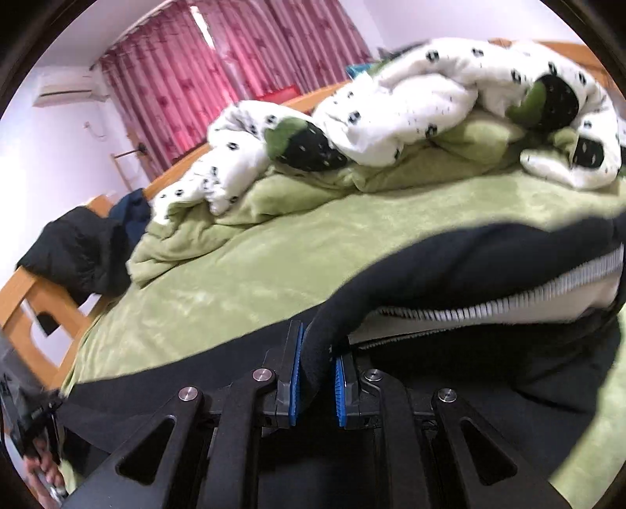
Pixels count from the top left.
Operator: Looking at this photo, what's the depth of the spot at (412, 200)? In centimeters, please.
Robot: about 40.5 centimeters
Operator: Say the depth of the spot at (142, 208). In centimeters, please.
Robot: about 77.3 centimeters
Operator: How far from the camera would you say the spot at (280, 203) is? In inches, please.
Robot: about 20.4 inches
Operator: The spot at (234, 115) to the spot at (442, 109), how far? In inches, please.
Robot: about 18.7 inches
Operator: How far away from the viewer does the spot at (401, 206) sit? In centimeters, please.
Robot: about 40.4 centimeters
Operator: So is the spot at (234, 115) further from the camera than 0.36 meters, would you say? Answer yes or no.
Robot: yes
